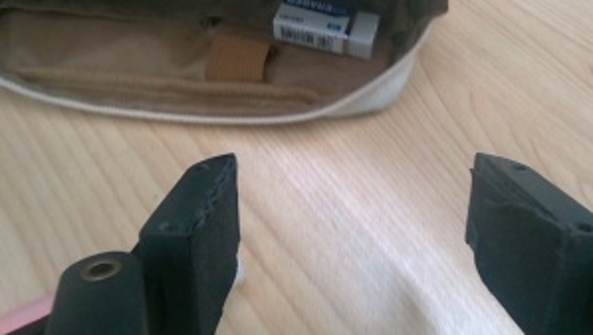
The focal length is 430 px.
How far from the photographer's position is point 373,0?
186 mm

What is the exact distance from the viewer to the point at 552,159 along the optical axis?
0.165 m

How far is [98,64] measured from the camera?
19.6cm

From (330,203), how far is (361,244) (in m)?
0.020

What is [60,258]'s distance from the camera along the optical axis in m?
0.162

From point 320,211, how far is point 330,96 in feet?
0.152

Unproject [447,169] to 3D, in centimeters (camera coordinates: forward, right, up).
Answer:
(16.6, 5.9, -0.1)

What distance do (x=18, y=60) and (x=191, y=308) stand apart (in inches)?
7.25

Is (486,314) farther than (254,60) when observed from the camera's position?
No

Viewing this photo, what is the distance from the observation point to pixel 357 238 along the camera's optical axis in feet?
0.514

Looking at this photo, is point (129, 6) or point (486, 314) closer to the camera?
point (486, 314)

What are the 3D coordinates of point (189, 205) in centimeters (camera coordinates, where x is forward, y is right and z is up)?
(7.7, -1.9, -0.7)

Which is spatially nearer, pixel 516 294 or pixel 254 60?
pixel 516 294

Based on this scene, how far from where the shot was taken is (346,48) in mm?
175

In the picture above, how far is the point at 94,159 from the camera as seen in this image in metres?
0.181

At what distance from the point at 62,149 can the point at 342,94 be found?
0.390 feet

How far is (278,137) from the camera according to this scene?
17.9 cm

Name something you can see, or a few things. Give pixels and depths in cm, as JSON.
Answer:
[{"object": "case", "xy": [96, 72], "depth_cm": 19.3}, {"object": "white eraser", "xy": [324, 24], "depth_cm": 17.7}]
